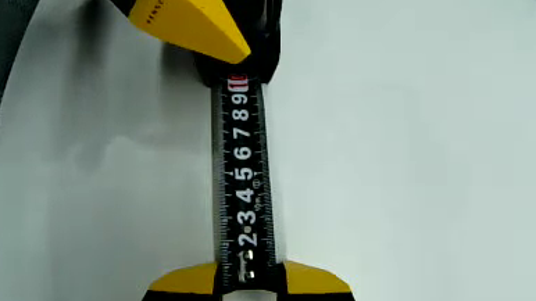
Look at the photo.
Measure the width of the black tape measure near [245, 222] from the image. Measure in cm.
about 2.1 centimeters

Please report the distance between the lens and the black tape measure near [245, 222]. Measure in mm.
about 113 millimeters

